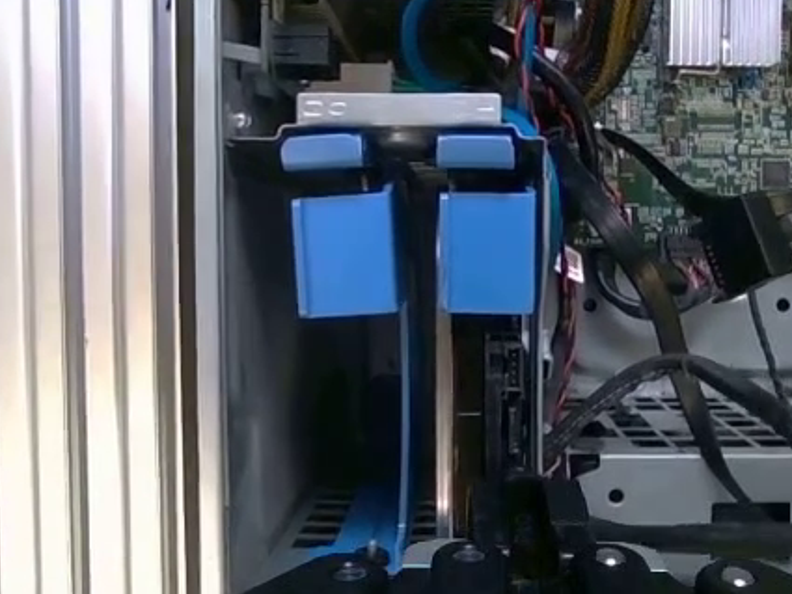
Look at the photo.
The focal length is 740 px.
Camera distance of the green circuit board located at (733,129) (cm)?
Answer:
about 29.2 centimeters
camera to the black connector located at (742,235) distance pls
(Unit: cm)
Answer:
about 11.6 centimeters
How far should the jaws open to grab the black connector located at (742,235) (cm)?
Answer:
about 1.3 centimeters
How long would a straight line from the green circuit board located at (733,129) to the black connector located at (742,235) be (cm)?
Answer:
about 19.5 centimeters
